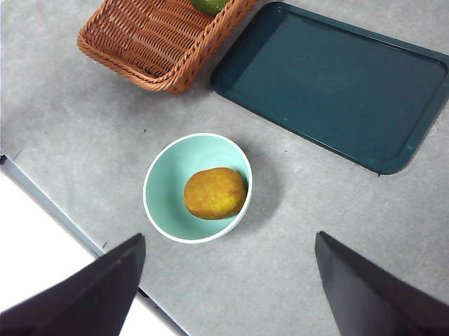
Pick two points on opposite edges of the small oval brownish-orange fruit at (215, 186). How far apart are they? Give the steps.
True size ≈ 5.6 cm
Opposite edges: (215, 167), (215, 219)
Size in the image = 219 - 167 = 52 px
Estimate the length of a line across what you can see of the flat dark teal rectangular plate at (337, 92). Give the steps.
True size ≈ 27.2 cm
Opposite edges: (242, 31), (432, 124)
Size in the image = √((432 - 242)² + (124 - 31)²) = 212 px
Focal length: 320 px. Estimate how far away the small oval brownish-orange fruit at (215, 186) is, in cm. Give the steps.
Depth = focal length · true size / size in the image = 320 · 5.6 / 52 = 34.5 cm
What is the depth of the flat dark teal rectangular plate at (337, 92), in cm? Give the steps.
Depth = focal length · true size / size in the image = 320 · 27.2 / 212 = 41.1 cm
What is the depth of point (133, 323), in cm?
34.9
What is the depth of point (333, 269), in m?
0.10
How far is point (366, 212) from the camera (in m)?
0.33
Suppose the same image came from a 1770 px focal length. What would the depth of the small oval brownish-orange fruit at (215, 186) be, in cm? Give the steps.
Depth = focal length · true size / size in the image = 1770 · 5.6 / 52 = 190.6 cm
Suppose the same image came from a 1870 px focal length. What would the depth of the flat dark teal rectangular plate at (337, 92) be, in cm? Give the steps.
Depth = focal length · true size / size in the image = 1870 · 27.2 / 212 = 239.9 cm
